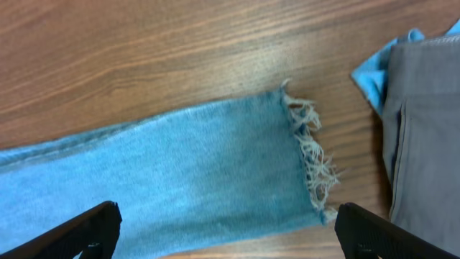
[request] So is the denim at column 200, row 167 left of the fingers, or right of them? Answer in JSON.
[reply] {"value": "left"}
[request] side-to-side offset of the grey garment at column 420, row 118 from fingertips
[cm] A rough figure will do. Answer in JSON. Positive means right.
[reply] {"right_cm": 14}
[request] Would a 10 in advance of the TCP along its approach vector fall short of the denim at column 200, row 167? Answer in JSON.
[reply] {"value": false}
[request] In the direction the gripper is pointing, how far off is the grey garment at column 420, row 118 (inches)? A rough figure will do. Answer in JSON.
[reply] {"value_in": 3}
